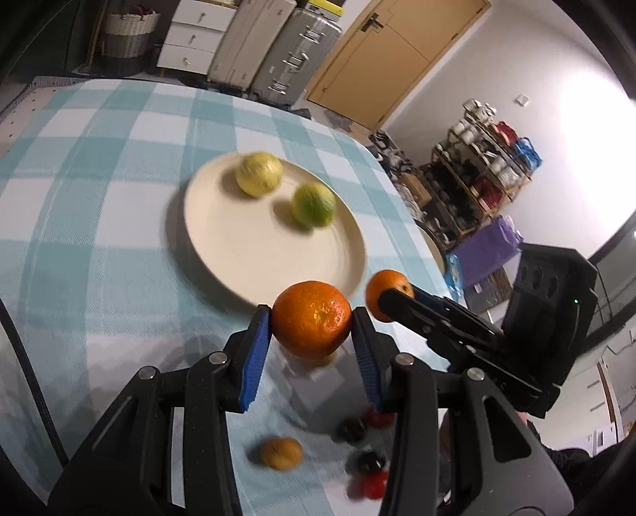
Q: How far does point (301, 392) lie from the point of view of this shot?
A: 6.9 in.
Q: Quick one: point (177, 179) or point (445, 78), which is farther out from the camera?
A: Point (445, 78).
Q: Point (409, 153) is how far from the camera?
A: 83.3 in.
